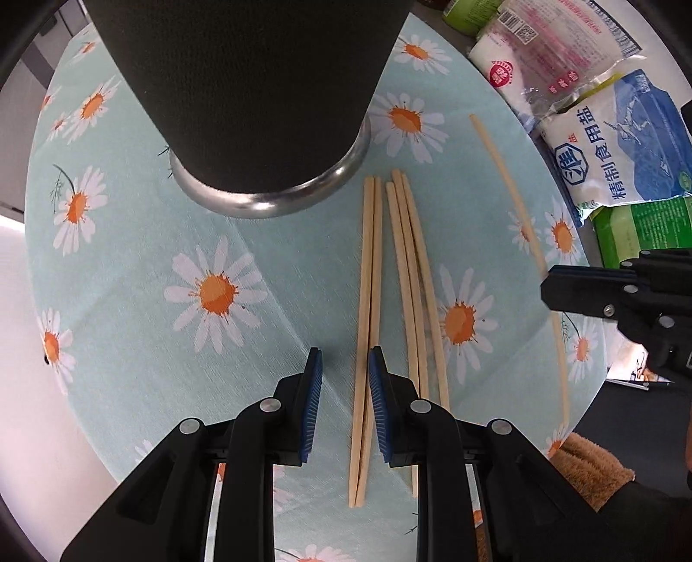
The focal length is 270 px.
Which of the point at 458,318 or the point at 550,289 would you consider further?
the point at 458,318

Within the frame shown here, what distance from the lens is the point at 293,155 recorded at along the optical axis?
0.097 m

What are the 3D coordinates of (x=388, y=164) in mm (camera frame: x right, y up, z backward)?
(24, 73, -145)

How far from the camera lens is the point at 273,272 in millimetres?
130

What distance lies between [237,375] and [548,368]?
0.725 ft

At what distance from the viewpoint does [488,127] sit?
16.4 cm

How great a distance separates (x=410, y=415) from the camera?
2.95 inches

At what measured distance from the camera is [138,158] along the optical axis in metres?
0.116

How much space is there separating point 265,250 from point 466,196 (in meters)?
0.127

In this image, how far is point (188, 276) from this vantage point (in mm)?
121

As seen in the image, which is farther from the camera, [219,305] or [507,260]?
[507,260]

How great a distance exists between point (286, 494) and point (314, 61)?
197mm

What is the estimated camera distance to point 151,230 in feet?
0.385

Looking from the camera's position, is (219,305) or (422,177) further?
(422,177)

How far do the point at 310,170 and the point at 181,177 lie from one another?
75 mm

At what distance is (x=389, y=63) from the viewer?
0.499 feet

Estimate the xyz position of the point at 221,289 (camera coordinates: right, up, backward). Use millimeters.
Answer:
(-64, 0, -124)
